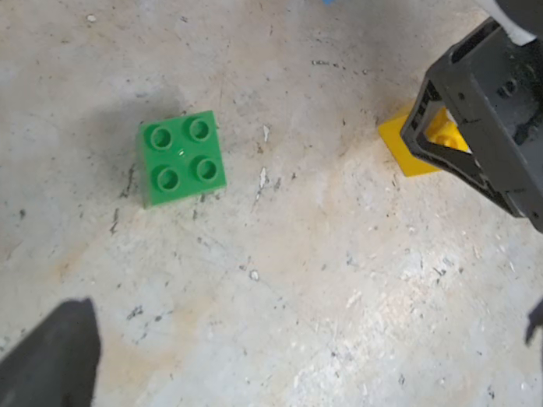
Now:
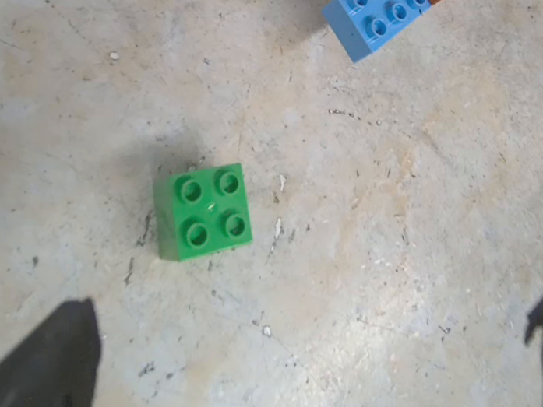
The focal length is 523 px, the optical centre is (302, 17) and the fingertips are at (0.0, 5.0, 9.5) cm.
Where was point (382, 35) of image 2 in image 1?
out of view
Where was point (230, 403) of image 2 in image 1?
[220, 343]
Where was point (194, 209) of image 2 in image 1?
[164, 155]
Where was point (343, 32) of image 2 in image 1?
out of view
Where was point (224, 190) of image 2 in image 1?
[195, 136]
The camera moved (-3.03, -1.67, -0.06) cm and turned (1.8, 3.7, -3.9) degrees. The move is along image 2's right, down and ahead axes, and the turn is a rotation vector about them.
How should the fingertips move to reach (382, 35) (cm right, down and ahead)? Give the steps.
Match in image 1: out of view, so can't triangulate
Depth ~ 25.7 cm
Right of the camera = (x - centre x) * depth / focal length = (382 - 302) * 25.7 / 523 = 3.9 cm
Down from the camera = (y - centre y) * depth / focal length = (35 - 17) * 25.7 / 523 = 0.9 cm
Offset = (right, down, depth) - fingertips = (3.9, 0.9, 25.7) - (0.0, 5.0, 9.5) = (3.9, -4.1, 16.2) cm
If I closed now, would that point be between the fingertips? no
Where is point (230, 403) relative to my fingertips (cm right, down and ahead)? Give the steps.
Match in image 1: (220, 343)
Lens distortion: small
Without the rotation = (220, 343) rotated by (-1.8, -3.7, 3.9) degrees = (159, 363)
Disparity in x = 159 - 230 = -71 px
Pixels from centre = 159 - 302 = -143 px
Depth = (focal length * move right - pixels from centre * move ahead) / disparity = (523 * (-3.03) - (-143) * (-0.06)) / (-71) = (-1584.69 - 8.58) / (-71) = -1593.27 / (-71) = 22.4 cm
Right of the camera ~ -3.1 cm
Down from the camera ~ 15.5 cm
Offset = (right, down, depth) - fingertips = (-3.1, 15.5, 22.4) - (0.0, 5.0, 9.5) = (-3.1, 10.5, 12.9) cm
If I closed now, would that point be between the fingertips? no
